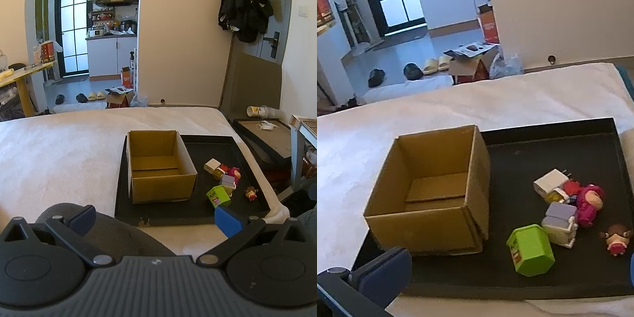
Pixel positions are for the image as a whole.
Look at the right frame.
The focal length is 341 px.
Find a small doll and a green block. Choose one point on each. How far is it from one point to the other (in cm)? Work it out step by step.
Small doll: pixel (617, 238), depth ≈ 42.4 cm
Green block: pixel (531, 250), depth ≈ 40.9 cm
Gap in the image plane ≈ 11.2 cm
Depth gap = 42.4 − 40.9 = 1.5 cm
Distance = √(gap in the image plane² + depth gap²) = √(11.2² + 1.5²) = 11.3 cm
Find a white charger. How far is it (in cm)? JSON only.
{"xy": [550, 181], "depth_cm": 53.5}
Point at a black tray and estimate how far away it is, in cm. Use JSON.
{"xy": [602, 131], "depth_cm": 62.9}
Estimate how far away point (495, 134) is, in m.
0.654
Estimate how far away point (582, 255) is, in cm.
44.3
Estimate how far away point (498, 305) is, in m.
0.410
